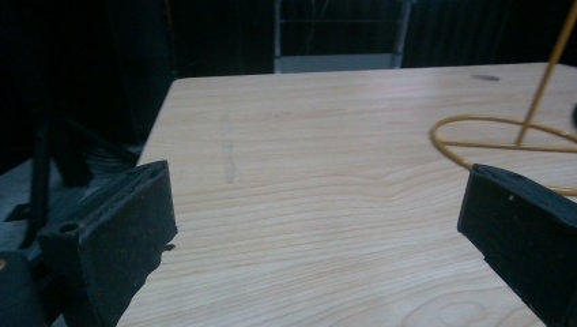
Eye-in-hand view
Depth-wise, the spot at pixel (200, 120) or the spot at pixel (430, 206): which comes first?
Answer: Between the spot at pixel (200, 120) and the spot at pixel (430, 206), the lens is nearest to the spot at pixel (430, 206).
Work out how far the spot at pixel (407, 266) is from the camera's viewpoint. Use m. No need to be exact.
Answer: The spot at pixel (407, 266) lies at roughly 0.17 meters from the camera.
How far into the scene is the spot at pixel (377, 25), counting from the camera? Use m. No need to be exact.
Answer: Measured from the camera, the spot at pixel (377, 25) is 1.76 meters away.
For this image, determine the depth of the spot at pixel (109, 15). Use m. No need to be exact.
Answer: The distance between the camera and the spot at pixel (109, 15) comes out to 1.15 meters.
